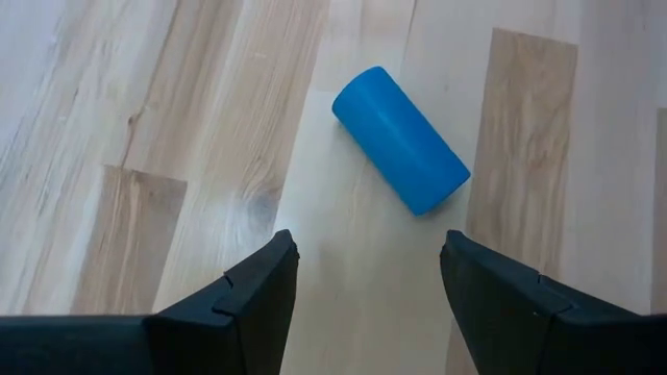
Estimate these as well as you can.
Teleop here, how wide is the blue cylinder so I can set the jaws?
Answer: approx. 1.1 in
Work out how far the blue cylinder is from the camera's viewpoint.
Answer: approx. 5.3 in
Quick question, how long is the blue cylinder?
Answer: approx. 2.4 in
